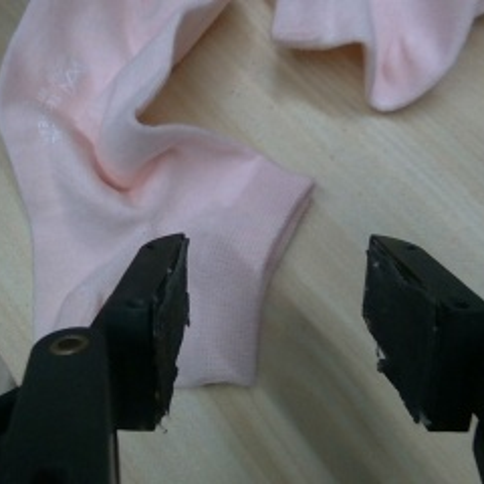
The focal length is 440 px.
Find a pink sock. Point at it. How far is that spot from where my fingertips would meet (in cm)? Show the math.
Where the fingertips would meet: pixel (273, 267), depth: about 11.2 cm
Pink sock: pixel (126, 182), depth: about 14.0 cm
Ahead = object depth - fingertip depth = 14.0 - 11.2 = 2.8 cm
Right of the fingertips: about -4.5 cm
Down from the fingertips: about -2.5 cm
Straight-line distance = sqrt(ahead^2 + right^2 + down^2) = sqrt(2.8^2 + (-4.5)^2 + (-2.5)^2) = 5.9 cm
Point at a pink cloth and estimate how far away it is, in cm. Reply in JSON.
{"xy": [410, 33], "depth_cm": 13.8}
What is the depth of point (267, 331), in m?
0.131
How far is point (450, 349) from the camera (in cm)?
7.1
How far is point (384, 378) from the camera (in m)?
0.125
